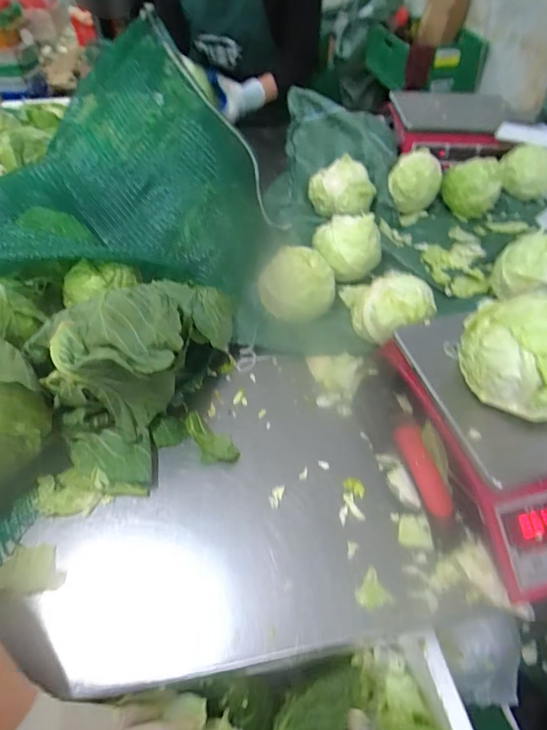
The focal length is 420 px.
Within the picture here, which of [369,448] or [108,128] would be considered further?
[108,128]

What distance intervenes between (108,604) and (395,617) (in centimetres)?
28.8

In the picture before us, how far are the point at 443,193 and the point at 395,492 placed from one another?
0.688m

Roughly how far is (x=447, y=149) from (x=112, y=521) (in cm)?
108.0

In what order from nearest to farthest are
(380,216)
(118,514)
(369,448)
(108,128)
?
1. (118,514)
2. (369,448)
3. (108,128)
4. (380,216)

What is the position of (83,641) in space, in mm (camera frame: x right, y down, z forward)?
(-182, 265, 401)

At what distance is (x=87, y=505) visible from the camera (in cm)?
47.7

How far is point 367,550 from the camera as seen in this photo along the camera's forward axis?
1.488ft

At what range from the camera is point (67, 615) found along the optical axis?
0.415 meters

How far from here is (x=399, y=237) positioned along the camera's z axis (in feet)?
2.843

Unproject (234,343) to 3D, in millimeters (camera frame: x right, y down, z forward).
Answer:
(-59, -34, 643)

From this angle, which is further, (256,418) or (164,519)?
(256,418)

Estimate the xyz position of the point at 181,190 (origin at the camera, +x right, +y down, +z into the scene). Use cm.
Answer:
(-15.3, -29.0, 69.7)

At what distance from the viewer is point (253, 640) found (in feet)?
1.318

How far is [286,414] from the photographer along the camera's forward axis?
0.570 m

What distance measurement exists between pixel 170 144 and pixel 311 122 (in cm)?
43.2

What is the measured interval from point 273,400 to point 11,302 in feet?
1.184

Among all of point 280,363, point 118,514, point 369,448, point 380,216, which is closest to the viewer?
point 118,514

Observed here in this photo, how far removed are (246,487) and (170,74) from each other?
2.285ft

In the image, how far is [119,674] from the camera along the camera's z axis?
0.387m

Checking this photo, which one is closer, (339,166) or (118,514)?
(118,514)

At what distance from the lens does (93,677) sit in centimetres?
38.3

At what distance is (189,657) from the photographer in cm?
39.5
